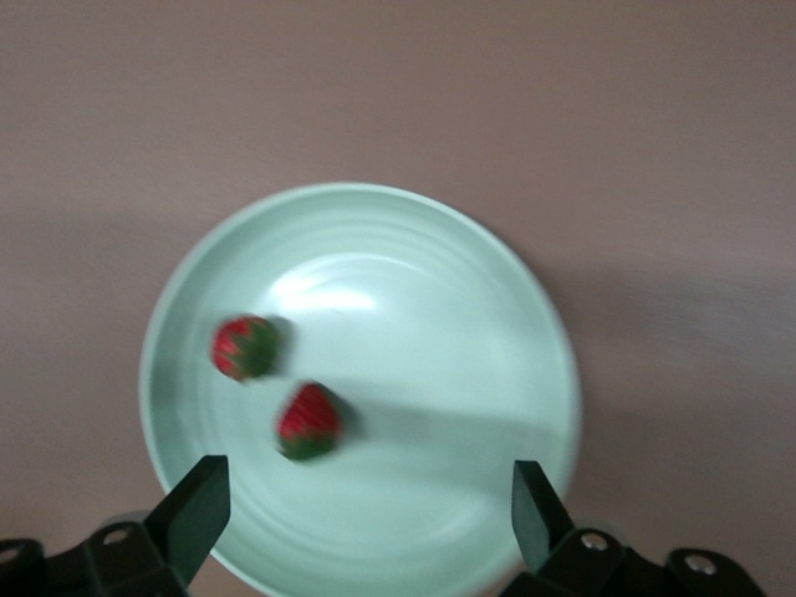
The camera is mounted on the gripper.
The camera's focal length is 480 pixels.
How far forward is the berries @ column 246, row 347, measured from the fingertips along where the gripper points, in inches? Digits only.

2.1

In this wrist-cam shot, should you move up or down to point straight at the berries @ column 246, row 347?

up

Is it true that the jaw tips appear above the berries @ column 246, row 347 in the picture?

No

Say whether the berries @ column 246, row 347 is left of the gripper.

Yes

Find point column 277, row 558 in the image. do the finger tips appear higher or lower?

Higher

